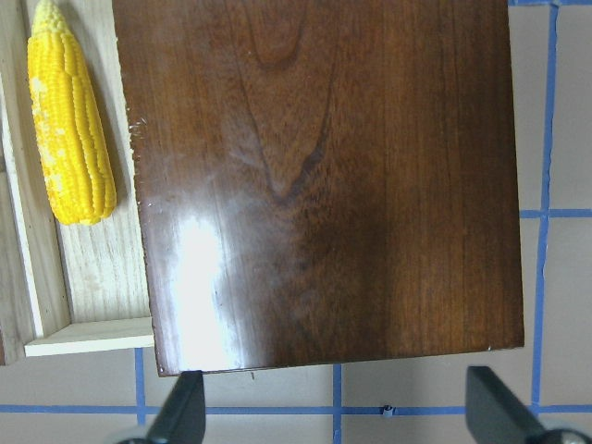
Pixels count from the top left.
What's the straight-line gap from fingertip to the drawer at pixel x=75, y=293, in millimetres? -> ~311 mm.
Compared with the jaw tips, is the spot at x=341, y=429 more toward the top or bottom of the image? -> Bottom.
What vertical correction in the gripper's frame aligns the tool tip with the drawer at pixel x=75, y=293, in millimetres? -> 31 mm down.
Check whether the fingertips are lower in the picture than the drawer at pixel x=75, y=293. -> Yes.
